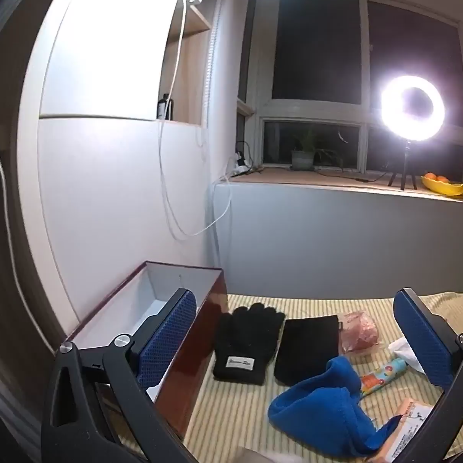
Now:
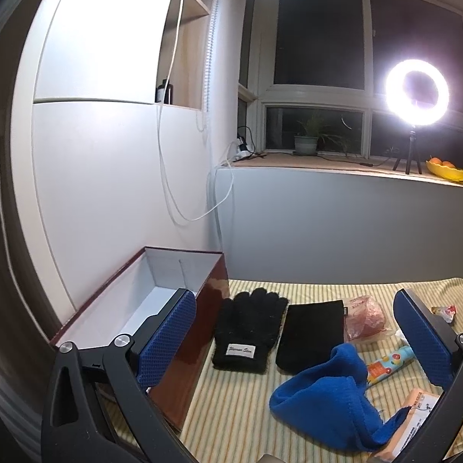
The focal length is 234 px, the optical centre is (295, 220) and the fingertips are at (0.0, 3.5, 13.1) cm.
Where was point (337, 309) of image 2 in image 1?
[332, 324]
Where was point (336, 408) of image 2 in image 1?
[331, 417]
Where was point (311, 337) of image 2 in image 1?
[307, 350]
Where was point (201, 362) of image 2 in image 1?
[201, 374]
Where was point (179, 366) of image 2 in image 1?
[179, 378]
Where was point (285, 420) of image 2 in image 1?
[283, 428]
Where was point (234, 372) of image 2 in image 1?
[234, 383]
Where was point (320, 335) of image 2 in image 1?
[316, 348]
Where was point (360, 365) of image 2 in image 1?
[354, 376]
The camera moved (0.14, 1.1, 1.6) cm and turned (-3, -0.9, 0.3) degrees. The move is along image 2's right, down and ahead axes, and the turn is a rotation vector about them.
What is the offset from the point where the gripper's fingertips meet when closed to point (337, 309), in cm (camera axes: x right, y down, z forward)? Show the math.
Match in image 1: (332, 324)
Lens distortion: small
Without the rotation = (332, 324) rotated by (3, 0.9, -0.3) degrees = (335, 310)
Parallax in x = 335 − 337 = -2 px, too small to triangulate
Depth by eye ≈ 36.2 cm
Right of the camera ≈ 6.9 cm
Down from the camera ≈ 14.7 cm
Offset = (right, down, depth) − fingertips = (6.9, 14.7, 36.2) − (0.0, 3.5, 13.1) = (6.9, 11.2, 23.1) cm
Is that point where the fingertips would close? no
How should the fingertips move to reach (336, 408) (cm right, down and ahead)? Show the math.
Match in image 1: (331, 417)
Lens distortion: too large to triangulate
Depth by eye ≈ 16.8 cm
Right of the camera ≈ 3.9 cm
Down from the camera ≈ 18.1 cm
Offset = (right, down, depth) − fingertips = (3.9, 18.1, 16.8) − (0.0, 3.5, 13.1) = (3.9, 14.6, 3.7) cm
Is that point where the fingertips would close? no
